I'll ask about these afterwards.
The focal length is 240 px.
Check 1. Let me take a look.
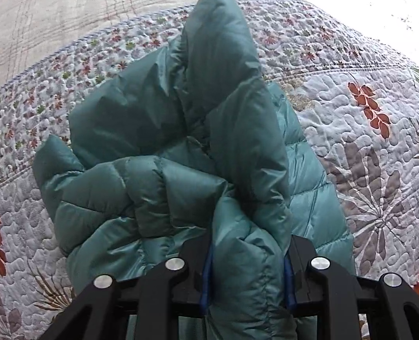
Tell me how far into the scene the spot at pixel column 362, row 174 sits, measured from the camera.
26.8 centimeters.
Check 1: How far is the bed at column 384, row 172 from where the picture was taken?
26.9 centimeters.
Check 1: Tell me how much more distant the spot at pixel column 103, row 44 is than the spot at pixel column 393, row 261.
4.8 centimeters.
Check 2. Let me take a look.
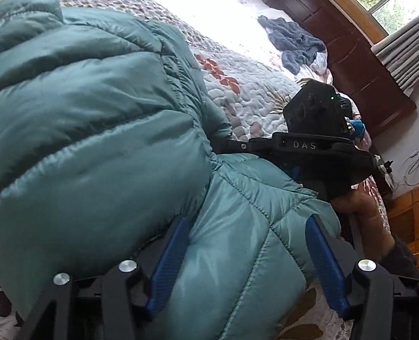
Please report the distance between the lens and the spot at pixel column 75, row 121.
8.6 centimeters.
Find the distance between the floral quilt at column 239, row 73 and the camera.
40.4 centimeters.
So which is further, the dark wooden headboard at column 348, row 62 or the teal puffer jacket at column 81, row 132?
The dark wooden headboard.
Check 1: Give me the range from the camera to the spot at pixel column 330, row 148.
27.2 centimeters.
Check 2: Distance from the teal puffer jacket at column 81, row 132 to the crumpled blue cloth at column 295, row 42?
198.6 centimeters.
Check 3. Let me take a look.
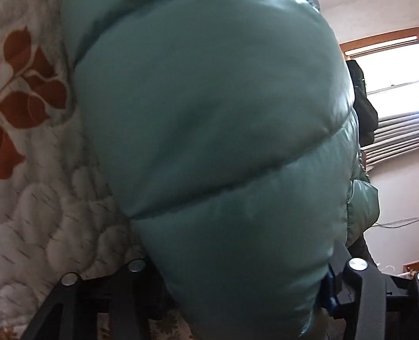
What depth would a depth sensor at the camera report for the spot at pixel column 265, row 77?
6.0 centimeters.
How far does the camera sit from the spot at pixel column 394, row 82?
209.4 centimeters.
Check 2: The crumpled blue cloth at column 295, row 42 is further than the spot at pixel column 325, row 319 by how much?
140.2 centimeters.
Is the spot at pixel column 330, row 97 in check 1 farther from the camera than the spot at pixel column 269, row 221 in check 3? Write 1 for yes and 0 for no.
1
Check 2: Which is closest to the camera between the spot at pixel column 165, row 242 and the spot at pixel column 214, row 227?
The spot at pixel column 165, row 242.
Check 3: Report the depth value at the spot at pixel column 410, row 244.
203.6 centimeters.
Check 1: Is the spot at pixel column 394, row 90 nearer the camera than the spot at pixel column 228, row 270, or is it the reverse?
The spot at pixel column 228, row 270.
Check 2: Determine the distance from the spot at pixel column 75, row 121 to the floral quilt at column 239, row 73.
36.9 centimeters.
